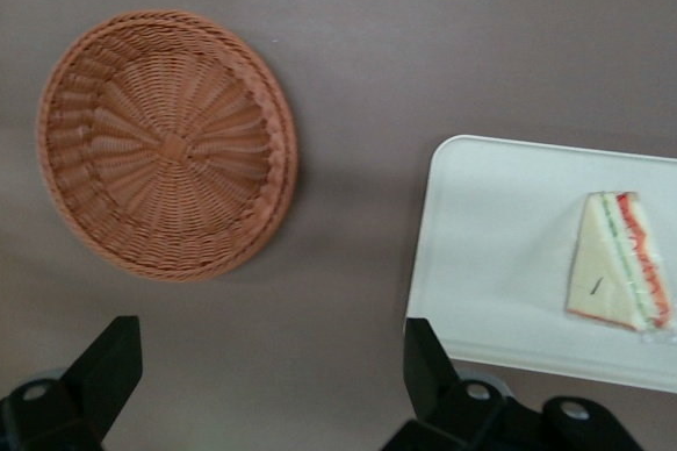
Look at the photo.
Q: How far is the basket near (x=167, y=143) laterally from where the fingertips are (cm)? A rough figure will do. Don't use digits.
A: Left: fifteen centimetres.
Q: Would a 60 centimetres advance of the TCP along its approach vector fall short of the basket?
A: No.
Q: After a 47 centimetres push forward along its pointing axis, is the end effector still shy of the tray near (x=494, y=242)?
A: No.
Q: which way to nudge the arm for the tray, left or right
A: Right.
